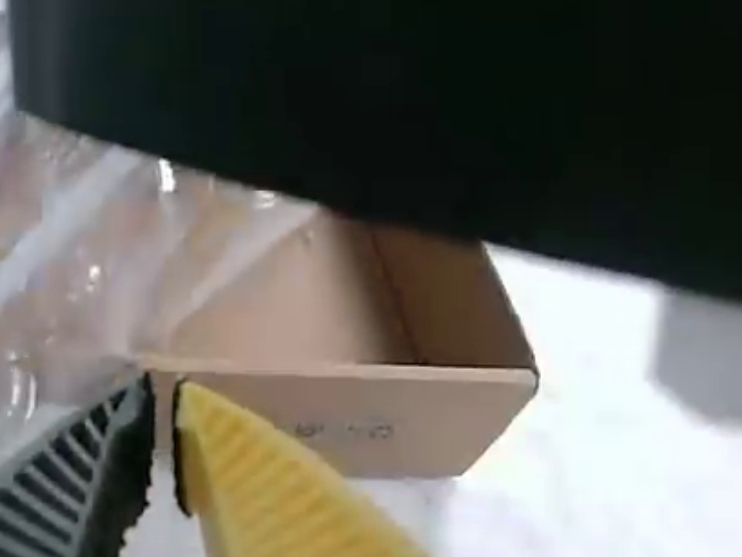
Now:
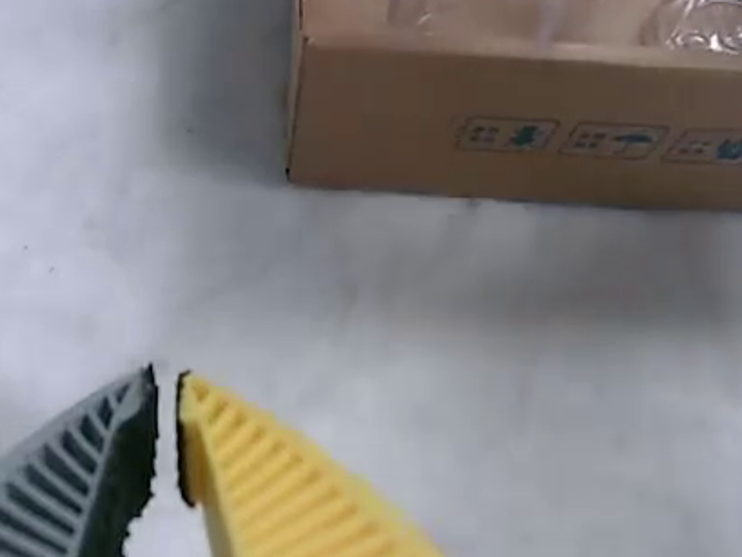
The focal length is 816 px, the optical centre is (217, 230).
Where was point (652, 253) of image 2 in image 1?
hidden
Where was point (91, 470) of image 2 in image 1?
on the gripper
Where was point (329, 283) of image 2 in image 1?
out of view
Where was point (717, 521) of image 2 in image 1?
out of view
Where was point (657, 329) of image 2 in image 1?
out of view
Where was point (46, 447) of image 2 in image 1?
on the gripper
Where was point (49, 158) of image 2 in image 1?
out of view
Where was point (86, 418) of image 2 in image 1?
on the gripper
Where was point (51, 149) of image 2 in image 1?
out of view
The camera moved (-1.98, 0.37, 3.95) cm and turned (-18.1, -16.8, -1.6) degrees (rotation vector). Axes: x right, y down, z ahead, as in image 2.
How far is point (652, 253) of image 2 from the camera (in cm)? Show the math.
Match in image 1: hidden, so can't triangulate
Depth by eye ≈ 19.0 cm
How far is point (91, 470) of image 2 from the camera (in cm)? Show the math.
Match in image 1: it moves with the camera, so can't triangulate
Depth by eye ≈ 10.4 cm
